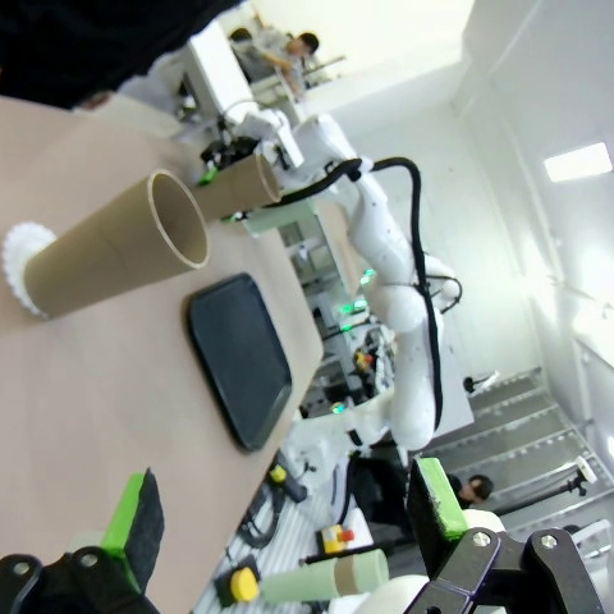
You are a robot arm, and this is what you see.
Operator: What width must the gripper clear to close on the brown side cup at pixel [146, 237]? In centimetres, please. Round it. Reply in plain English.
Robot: The brown side cup at pixel [146, 237] measures 7 centimeters across.
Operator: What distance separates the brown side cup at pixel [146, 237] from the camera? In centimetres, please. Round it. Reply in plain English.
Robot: Judging by eye, the brown side cup at pixel [146, 237] is 34 centimeters from the camera.
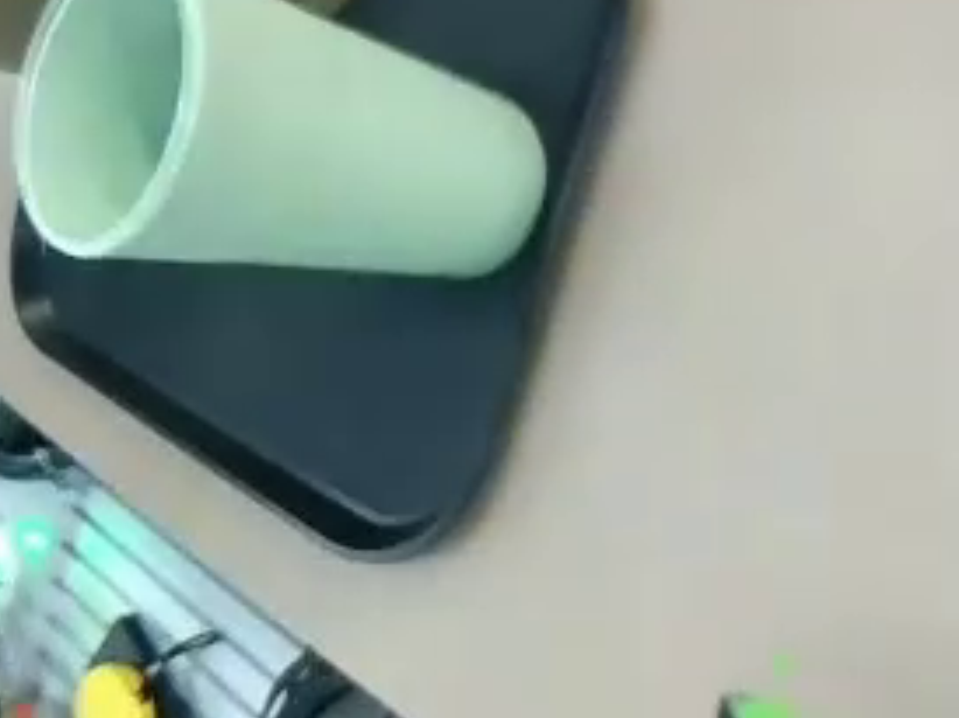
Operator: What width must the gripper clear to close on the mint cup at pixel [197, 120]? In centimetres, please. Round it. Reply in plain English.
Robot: The mint cup at pixel [197, 120] measures 7 centimeters across.
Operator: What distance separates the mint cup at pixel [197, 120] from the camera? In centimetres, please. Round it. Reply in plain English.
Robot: Judging by eye, the mint cup at pixel [197, 120] is 31 centimeters from the camera.
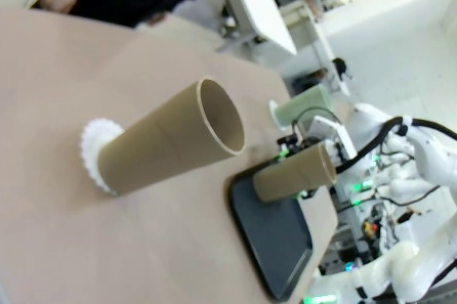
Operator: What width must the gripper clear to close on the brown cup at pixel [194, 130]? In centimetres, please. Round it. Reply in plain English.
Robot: The brown cup at pixel [194, 130] measures 7 centimeters across.
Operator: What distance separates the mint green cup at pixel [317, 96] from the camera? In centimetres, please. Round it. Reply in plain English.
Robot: Judging by eye, the mint green cup at pixel [317, 96] is 101 centimeters from the camera.
